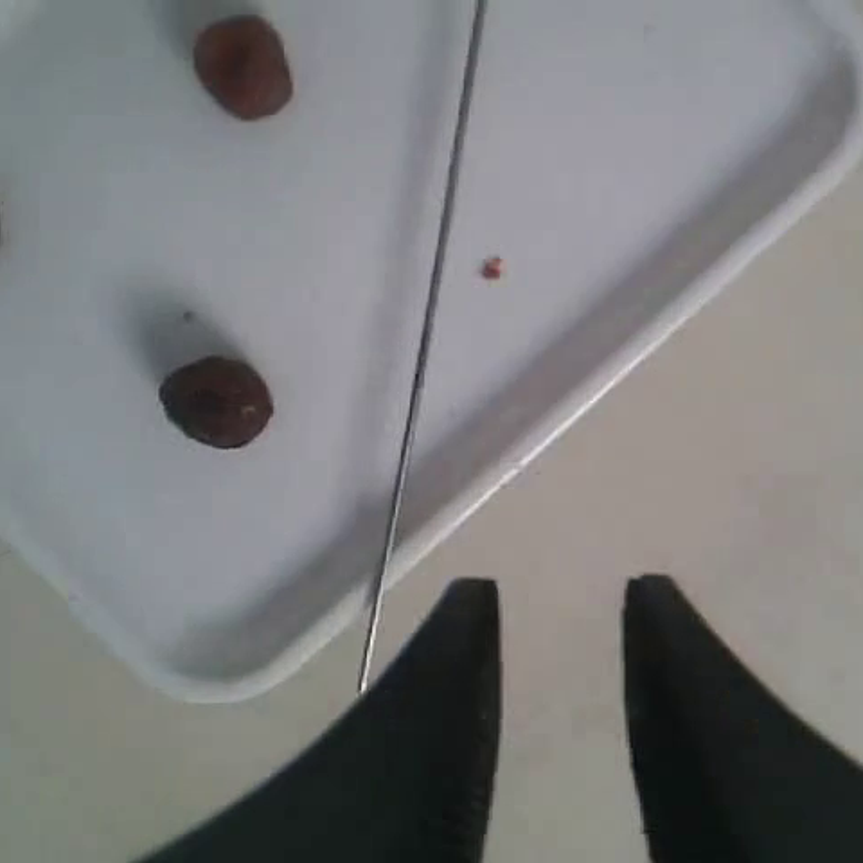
Query: Measure the sideways offset of the metal skewer from the jaws.
[A] 0.022 m to the right [B] 0.022 m to the left
Result: B
Query: How far forward until the jaws are level with the metal skewer?
[A] 0.065 m [B] 0.097 m [C] 0.219 m [D] 0.146 m
Result: D
Query: What lateral correction lines the TCP up with the white tray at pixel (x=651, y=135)?
[A] 0.025 m to the left [B] 0.025 m to the right
Result: B
Query: What distance separates the white tray from the camera?
[A] 0.708 m [B] 0.406 m [C] 0.233 m
Result: C
Query: Looking through the gripper camera, what's the vertical distance between the gripper's aim line and the white tray?
[A] 0.056 m up [B] 0.056 m down
Result: A
